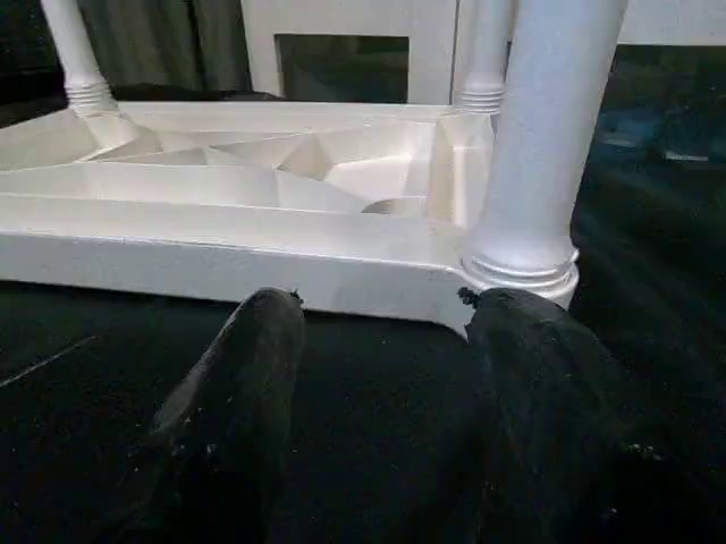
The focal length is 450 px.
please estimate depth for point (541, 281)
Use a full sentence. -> From the lens, point (541, 281) is about 0.211 m away.
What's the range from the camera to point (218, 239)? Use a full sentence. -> The camera's distance to point (218, 239) comes out to 0.270 m.
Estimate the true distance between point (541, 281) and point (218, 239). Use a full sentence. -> The direct distance between point (541, 281) and point (218, 239) works out to 0.184 m.
